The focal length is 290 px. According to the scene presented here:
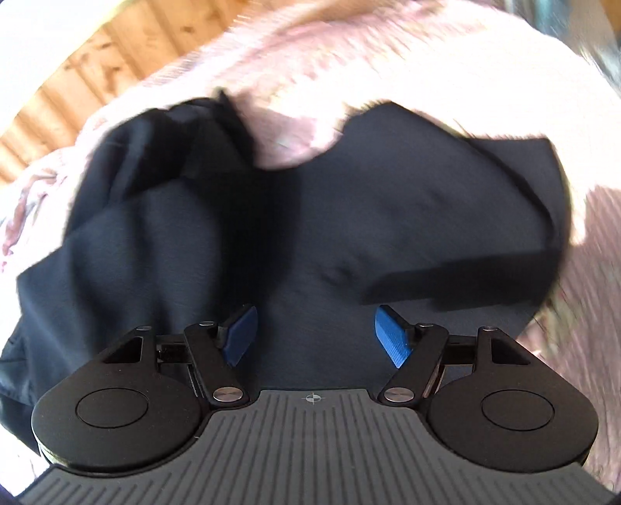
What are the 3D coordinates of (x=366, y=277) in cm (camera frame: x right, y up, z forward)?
(3.8, -2.2, 21.5)

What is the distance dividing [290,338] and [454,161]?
201 millimetres

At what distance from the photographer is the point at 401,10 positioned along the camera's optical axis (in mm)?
371

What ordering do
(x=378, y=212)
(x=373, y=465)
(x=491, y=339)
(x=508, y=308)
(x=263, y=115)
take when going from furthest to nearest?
(x=263, y=115) → (x=378, y=212) → (x=508, y=308) → (x=491, y=339) → (x=373, y=465)

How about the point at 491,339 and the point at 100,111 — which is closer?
the point at 491,339

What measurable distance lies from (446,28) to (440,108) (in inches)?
10.43

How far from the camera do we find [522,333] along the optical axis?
170mm

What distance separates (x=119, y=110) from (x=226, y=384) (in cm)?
52.7

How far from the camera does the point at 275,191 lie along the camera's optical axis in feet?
0.83

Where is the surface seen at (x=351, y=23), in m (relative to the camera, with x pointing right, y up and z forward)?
(0.065, 0.406, 0.403)

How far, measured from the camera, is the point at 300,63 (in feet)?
1.26

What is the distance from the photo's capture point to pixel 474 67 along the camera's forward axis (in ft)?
1.01

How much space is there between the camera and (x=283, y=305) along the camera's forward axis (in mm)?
206

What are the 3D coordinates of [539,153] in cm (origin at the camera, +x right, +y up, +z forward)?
(23.7, 10.0, 22.6)

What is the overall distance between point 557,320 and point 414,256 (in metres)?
0.14

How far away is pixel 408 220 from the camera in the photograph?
22.4 cm

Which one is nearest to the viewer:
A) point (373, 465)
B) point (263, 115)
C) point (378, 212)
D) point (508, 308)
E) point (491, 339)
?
point (373, 465)

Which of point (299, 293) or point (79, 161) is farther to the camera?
point (79, 161)

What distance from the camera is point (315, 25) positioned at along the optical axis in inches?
15.70

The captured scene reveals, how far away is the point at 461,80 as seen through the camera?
0.981 ft

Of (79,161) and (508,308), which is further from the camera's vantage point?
(79,161)

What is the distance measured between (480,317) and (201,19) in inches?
20.66

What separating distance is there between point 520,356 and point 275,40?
515 mm
